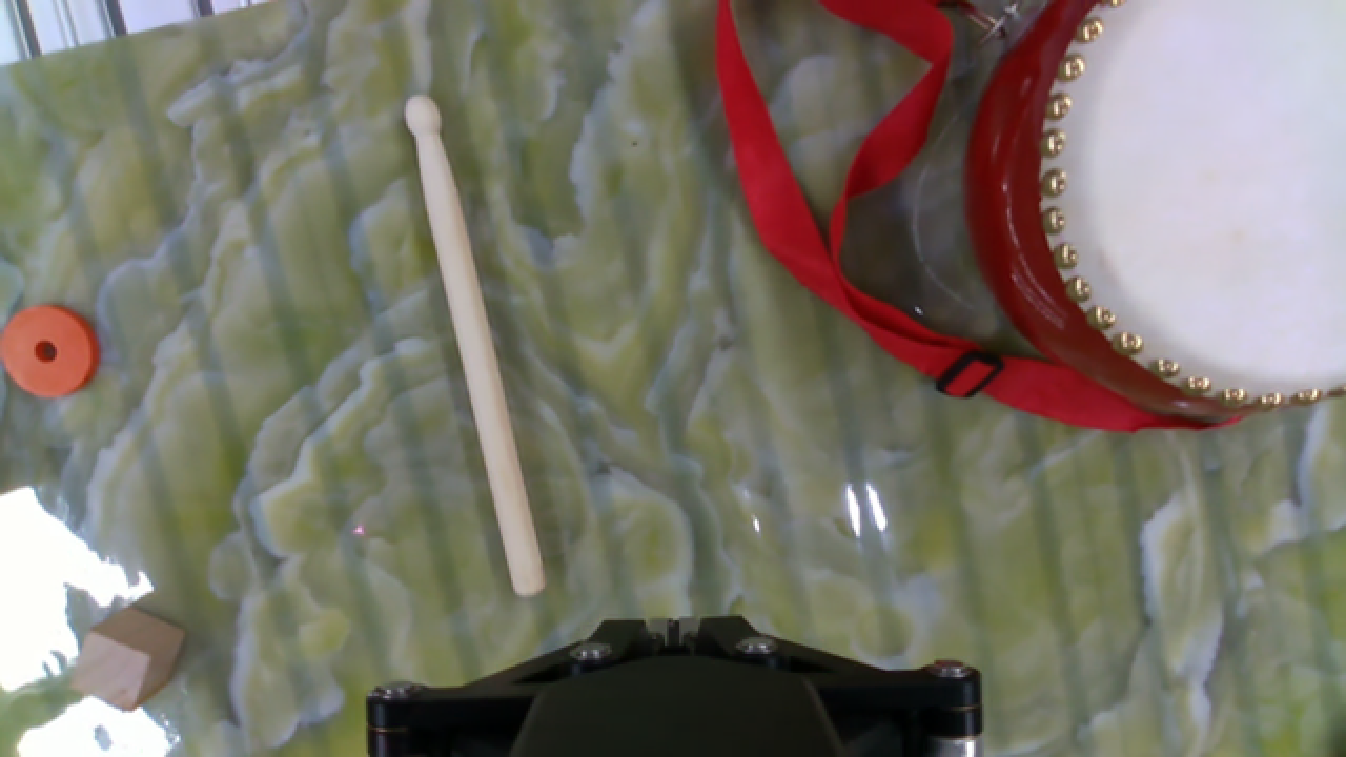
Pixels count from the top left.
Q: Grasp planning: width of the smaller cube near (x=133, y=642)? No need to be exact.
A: 40mm.
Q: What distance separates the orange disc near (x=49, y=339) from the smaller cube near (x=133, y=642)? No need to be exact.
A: 142mm.
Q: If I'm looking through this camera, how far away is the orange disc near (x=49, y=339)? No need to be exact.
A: 432mm.
